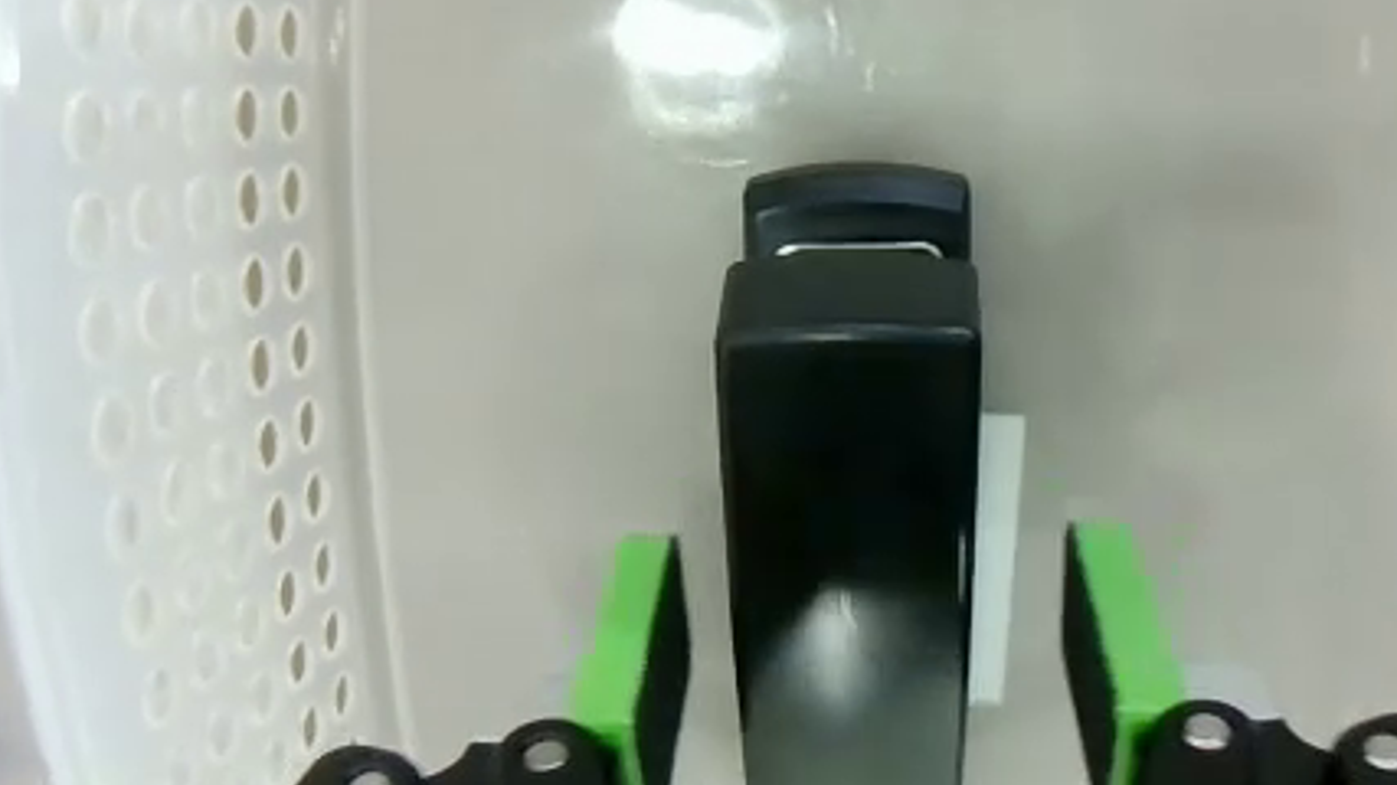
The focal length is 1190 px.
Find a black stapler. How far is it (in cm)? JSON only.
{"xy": [848, 596], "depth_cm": 12.6}
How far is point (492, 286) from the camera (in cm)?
18.0
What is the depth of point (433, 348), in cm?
18.2
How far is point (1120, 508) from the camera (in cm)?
18.2
